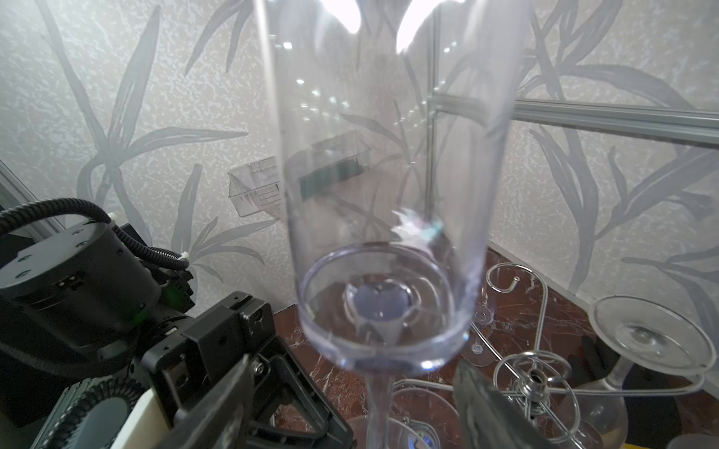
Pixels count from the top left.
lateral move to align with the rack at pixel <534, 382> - right 14.2 cm
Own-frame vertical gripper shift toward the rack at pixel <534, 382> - down
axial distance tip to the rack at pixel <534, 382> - 5.8 cm
